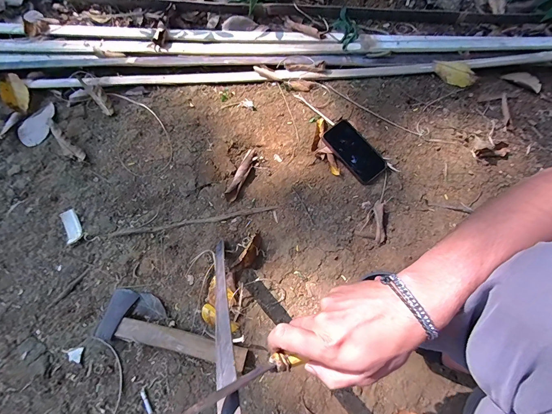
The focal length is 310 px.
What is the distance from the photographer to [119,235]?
0.625m

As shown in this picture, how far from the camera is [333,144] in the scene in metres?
0.679

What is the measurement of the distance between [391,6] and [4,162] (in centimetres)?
104.5

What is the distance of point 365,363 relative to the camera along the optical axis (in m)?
0.257

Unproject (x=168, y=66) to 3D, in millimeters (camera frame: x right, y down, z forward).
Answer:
(-273, -357, 781)

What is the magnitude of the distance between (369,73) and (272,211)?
433 millimetres

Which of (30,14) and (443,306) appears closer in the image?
(443,306)

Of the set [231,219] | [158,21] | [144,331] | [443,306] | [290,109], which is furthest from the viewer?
[158,21]

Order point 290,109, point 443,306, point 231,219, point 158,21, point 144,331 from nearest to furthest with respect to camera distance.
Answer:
1. point 443,306
2. point 144,331
3. point 231,219
4. point 290,109
5. point 158,21

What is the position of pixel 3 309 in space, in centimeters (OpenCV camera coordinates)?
(-51.5, 19.5, 58.2)

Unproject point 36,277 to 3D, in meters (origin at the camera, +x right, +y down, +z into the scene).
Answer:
(-0.470, 0.139, 0.605)

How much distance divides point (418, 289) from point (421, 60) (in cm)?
72.9

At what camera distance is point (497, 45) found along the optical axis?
2.585 ft

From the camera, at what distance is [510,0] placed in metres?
0.862

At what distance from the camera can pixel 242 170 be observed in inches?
26.38

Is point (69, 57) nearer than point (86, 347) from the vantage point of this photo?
No

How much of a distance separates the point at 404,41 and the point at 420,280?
2.383ft

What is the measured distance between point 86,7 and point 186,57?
13.82 inches

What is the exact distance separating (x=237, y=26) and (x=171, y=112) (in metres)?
0.319

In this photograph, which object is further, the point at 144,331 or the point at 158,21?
the point at 158,21

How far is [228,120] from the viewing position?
2.343 feet

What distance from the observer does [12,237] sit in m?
0.630

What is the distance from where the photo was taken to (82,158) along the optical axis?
67.9cm
